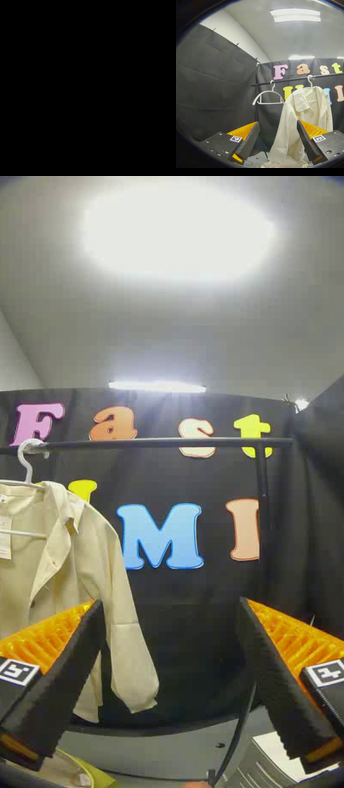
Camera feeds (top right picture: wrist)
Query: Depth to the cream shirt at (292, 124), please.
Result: 0.295 m
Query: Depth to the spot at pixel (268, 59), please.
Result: 3.491 m
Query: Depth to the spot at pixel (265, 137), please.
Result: 1.041 m
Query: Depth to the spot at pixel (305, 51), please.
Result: 2.468 m
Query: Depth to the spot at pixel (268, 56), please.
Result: 3.495 m
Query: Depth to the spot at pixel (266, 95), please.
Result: 1.331 m
